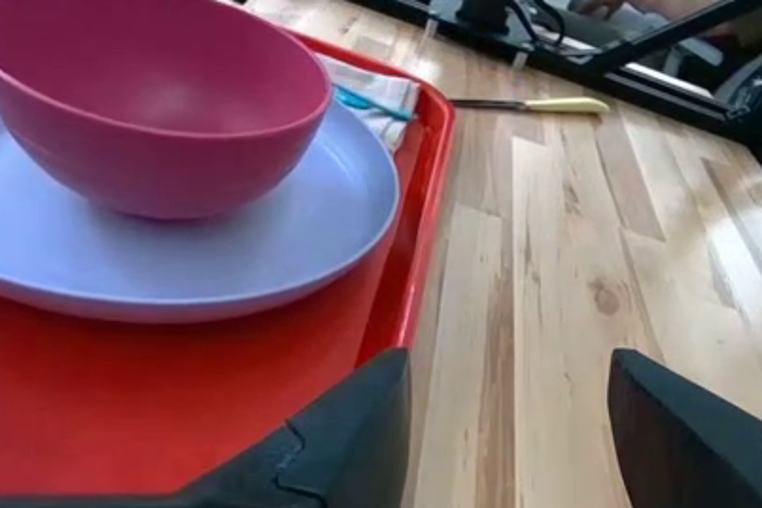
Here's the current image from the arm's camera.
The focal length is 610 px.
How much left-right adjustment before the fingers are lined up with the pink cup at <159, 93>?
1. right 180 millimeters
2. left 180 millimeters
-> 2
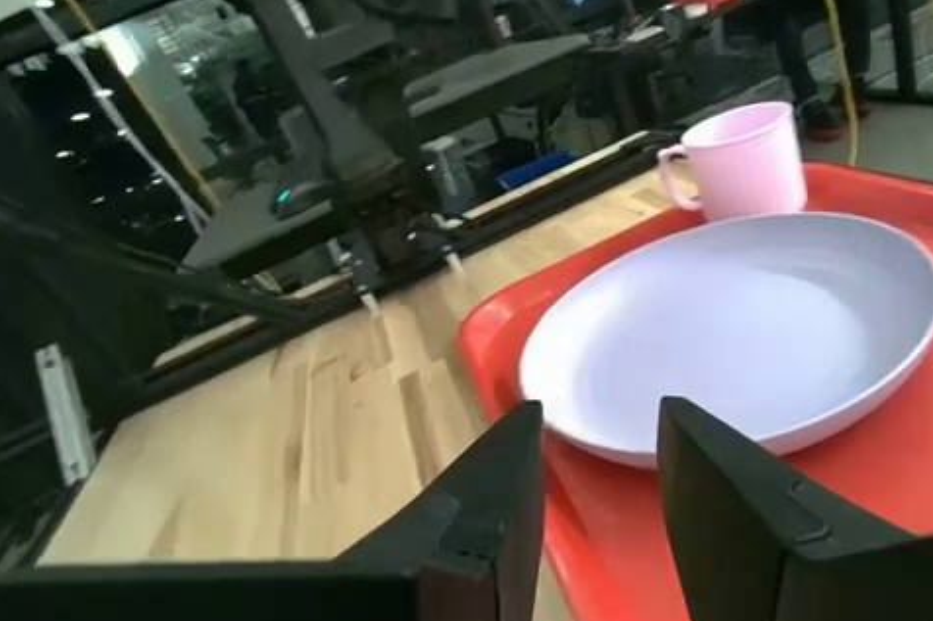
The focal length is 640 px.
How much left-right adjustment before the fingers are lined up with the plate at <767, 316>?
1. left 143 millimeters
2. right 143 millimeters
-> 2
